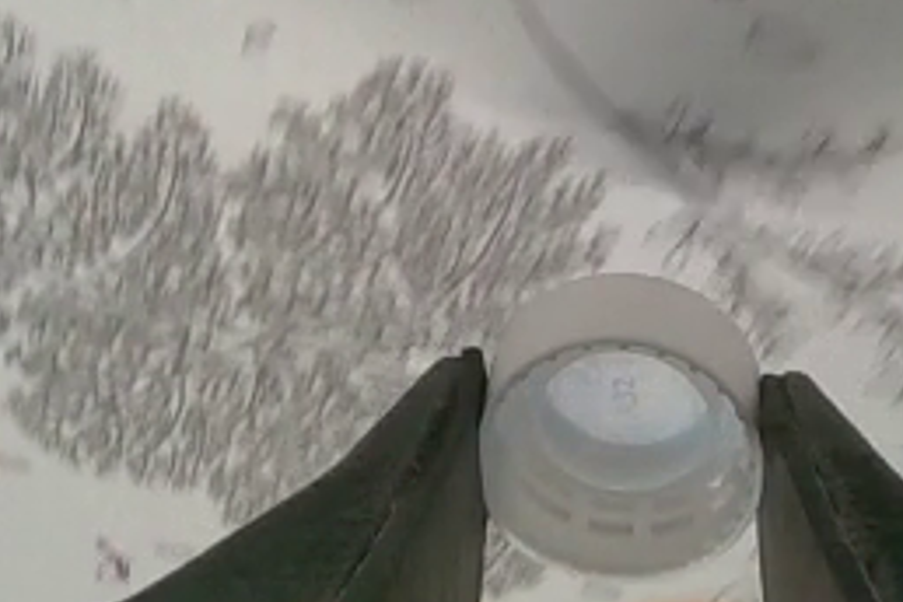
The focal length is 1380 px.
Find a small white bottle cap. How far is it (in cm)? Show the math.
Location: (621, 397)
Opposite edges: (619, 274), (619, 575)
Span in pixels = 575 - 274 = 301 px
Real span ≈ 3.2 cm
Depth = focal length × real span / span in pixels = 1380 × 3.2 / 301 = 14.7 cm
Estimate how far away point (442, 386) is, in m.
0.131
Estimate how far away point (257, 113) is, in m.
0.174
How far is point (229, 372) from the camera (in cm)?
19.6
